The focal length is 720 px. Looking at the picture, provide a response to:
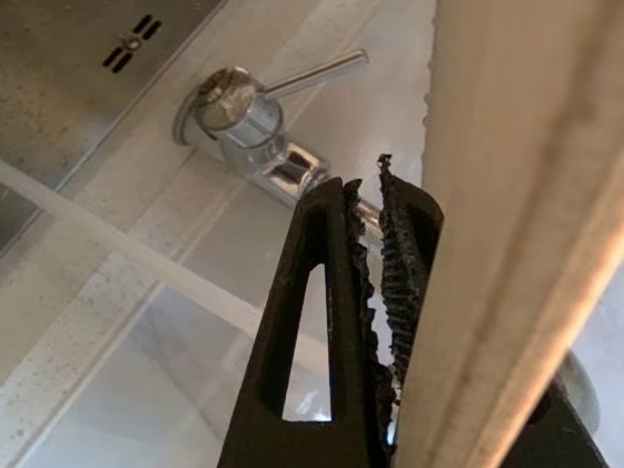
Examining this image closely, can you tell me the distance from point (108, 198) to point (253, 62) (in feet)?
0.537

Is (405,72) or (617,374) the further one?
(405,72)

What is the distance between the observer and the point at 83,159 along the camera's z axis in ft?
1.524

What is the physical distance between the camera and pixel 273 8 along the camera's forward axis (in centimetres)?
53.9

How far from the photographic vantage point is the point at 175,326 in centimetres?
52.8

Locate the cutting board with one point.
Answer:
(590, 103)

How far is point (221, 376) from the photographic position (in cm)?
51.9

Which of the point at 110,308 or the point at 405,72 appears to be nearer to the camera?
the point at 110,308

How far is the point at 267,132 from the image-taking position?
462 mm

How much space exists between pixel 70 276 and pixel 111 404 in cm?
9.6

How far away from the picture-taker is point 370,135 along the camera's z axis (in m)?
0.577

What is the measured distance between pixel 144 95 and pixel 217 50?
0.063 meters

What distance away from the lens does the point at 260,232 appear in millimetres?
540

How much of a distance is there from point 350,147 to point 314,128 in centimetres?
3.3

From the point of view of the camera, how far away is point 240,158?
0.480 m

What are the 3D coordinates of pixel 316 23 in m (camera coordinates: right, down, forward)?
(0.002, -0.177, 0.603)

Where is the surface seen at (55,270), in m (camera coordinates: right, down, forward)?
(-0.173, 0.025, 0.476)
